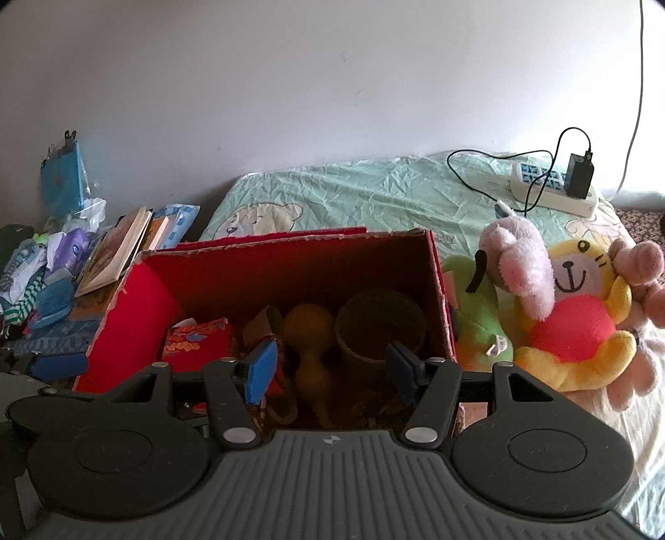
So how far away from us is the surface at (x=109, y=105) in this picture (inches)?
20.2 inches
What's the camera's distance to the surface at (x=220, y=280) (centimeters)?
30.3 centimeters
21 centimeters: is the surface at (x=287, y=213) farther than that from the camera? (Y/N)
Y
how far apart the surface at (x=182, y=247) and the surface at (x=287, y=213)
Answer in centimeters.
25.6 centimeters
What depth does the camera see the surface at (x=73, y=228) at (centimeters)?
60.2 centimeters
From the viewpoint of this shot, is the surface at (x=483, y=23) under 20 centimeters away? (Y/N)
N
